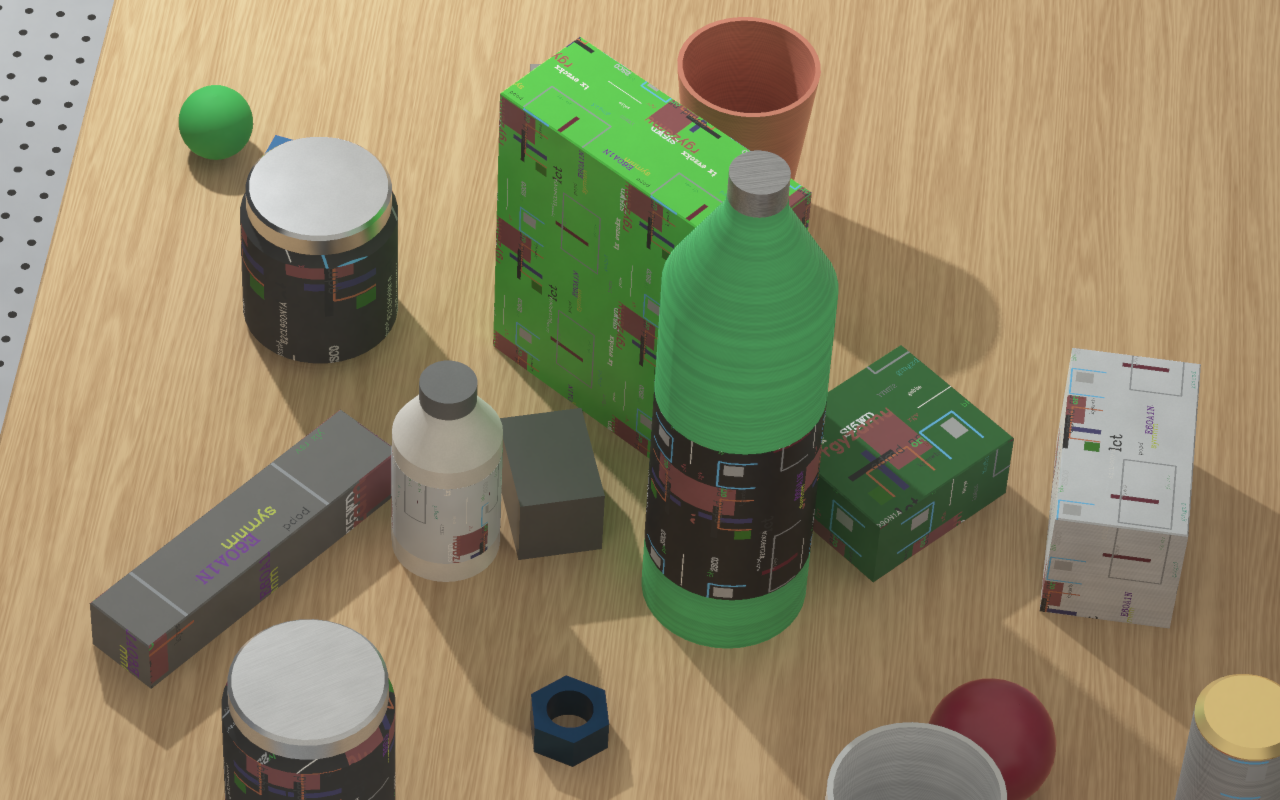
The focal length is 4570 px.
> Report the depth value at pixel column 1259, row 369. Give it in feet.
8.4
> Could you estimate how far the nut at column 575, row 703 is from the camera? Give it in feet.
7.8
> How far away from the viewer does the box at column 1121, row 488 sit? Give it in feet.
7.8
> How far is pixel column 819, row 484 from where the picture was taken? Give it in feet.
8.0
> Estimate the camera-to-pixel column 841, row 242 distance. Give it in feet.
8.6
